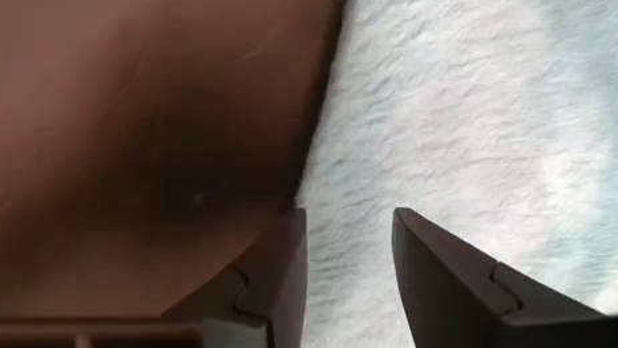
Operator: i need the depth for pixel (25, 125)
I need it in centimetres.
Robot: Somewhere near 10.0 centimetres.
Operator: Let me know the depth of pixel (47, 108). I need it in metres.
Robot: About 0.101 metres.
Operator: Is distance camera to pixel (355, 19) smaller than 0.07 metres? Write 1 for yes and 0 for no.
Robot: 0
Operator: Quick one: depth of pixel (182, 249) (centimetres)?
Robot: I'd estimate 11.9 centimetres.
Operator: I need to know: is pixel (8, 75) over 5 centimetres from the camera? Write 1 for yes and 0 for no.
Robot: 1
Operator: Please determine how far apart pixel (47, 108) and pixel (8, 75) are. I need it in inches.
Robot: Looks like 0.4 inches.
